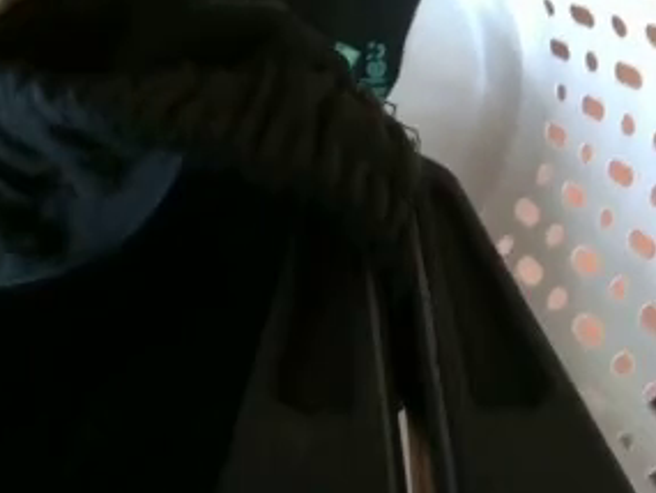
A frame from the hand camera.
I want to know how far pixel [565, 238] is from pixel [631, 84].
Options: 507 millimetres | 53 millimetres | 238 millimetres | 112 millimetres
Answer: 112 millimetres
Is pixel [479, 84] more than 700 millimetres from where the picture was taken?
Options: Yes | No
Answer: No
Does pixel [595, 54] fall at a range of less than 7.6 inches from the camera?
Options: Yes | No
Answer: No
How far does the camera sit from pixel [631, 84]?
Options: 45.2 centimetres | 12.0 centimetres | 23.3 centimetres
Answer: 45.2 centimetres
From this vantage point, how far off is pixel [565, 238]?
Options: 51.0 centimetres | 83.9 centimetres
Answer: 51.0 centimetres
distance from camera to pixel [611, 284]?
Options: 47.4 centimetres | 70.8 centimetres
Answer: 47.4 centimetres
